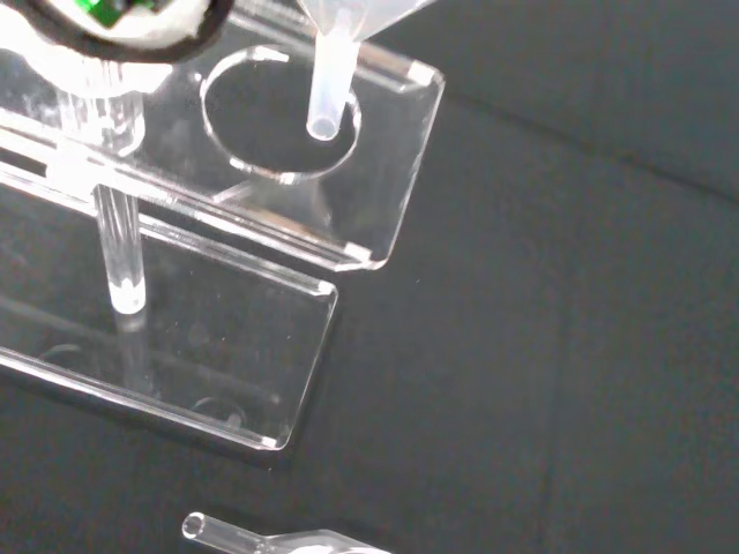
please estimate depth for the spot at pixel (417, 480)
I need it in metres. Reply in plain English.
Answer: The range from the camera to the spot at pixel (417, 480) is 0.363 m.
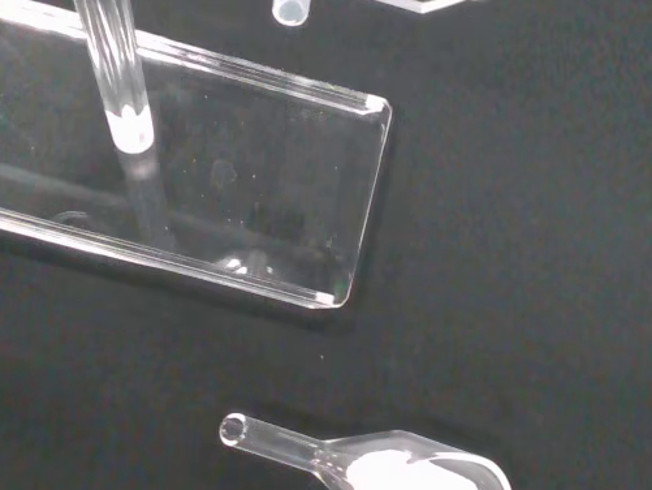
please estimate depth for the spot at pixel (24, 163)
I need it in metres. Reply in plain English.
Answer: The range from the camera to the spot at pixel (24, 163) is 0.316 m.
